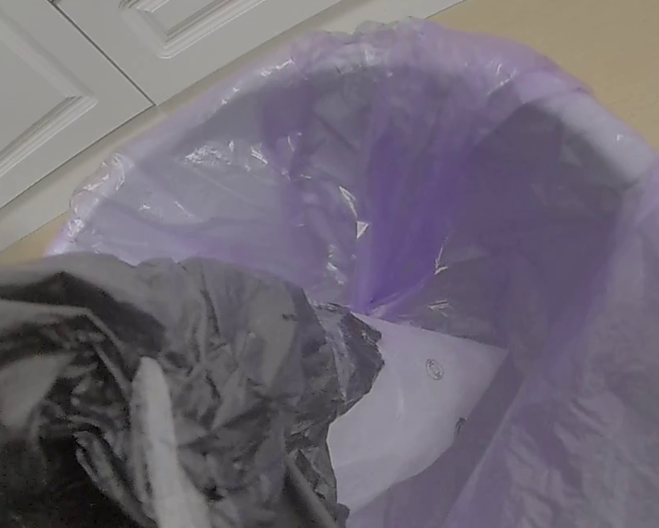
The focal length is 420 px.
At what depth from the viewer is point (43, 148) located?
46.0cm

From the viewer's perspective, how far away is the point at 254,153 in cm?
15.7

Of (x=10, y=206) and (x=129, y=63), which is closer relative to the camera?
(x=129, y=63)

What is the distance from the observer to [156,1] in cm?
35.1

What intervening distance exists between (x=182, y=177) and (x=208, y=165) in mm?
12

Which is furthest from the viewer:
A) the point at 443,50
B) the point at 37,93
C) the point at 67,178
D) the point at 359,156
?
the point at 67,178

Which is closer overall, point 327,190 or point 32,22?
point 327,190

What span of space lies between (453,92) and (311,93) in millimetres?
50

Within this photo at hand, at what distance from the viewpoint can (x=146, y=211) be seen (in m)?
0.160

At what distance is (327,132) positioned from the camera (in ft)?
0.500

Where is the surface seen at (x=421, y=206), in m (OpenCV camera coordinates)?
(0.034, -0.021, 0.157)

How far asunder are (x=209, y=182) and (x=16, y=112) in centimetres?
44.0

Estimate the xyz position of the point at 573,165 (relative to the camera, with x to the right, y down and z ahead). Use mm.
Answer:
(64, -24, 103)

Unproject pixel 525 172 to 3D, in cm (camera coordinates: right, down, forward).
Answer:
(5.8, -2.5, 11.9)

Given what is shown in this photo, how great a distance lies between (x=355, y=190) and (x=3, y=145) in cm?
53.7

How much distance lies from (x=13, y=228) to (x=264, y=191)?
0.661 m

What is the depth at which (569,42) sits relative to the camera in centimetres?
38.6

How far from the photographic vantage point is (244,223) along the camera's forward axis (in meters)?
0.176

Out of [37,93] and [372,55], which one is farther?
[37,93]

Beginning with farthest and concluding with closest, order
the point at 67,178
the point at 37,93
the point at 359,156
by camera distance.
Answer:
1. the point at 67,178
2. the point at 37,93
3. the point at 359,156

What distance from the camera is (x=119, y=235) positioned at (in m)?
0.160

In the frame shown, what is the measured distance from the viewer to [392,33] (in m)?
0.125

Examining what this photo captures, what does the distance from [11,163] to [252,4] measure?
0.405 m
